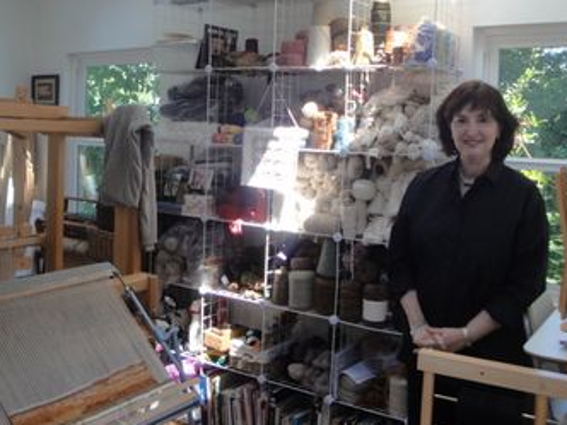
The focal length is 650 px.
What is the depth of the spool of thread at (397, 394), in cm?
243.4
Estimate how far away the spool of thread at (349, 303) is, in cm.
253.9
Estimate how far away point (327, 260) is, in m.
2.648
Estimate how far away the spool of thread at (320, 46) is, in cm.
264.3
